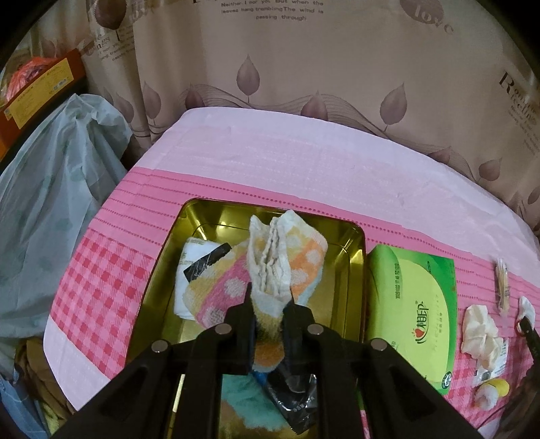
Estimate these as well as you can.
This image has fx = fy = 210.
**What's the depth to the green tissue pack? Reply in plain English.**
The green tissue pack sits 11.7 centimetres from the camera.

**Locate a black wrapper and estimate the distance from the camera (cm).**
x=294, y=402, 10.5 centimetres

**What distance separates the point at x=398, y=95 from the camera? Reply in plain English.**
The camera depth at the point at x=398, y=95 is 24.6 centimetres.

**Is the point at x=409, y=156 farther from the camera than the open gold tin box at x=354, y=257? True or false?**
True.

